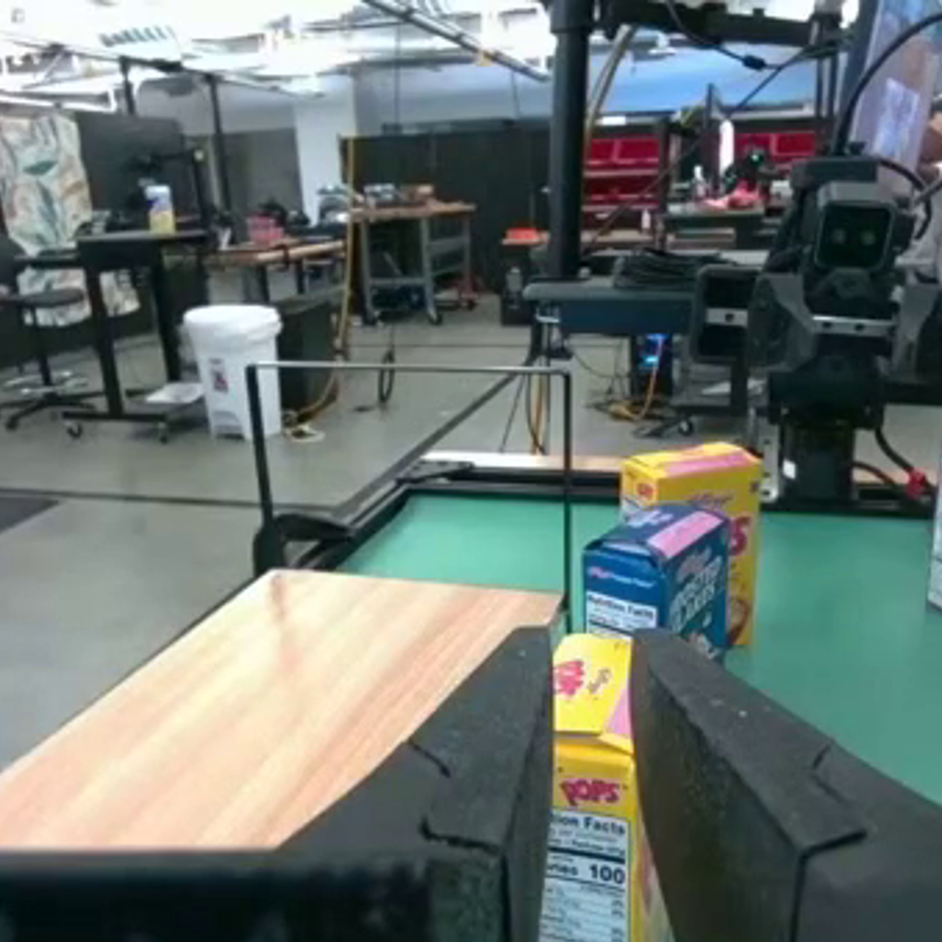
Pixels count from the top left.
(1) If the photo were rotated a quarter turn counterclockwise, would the blue box seen at (x=654, y=565) end up nearer the bottom or top?
Solution: Top
(2) Is the blue box seen at (x=654, y=565)'s pixel x-coordinate greater than half the image width?
Solution: Yes
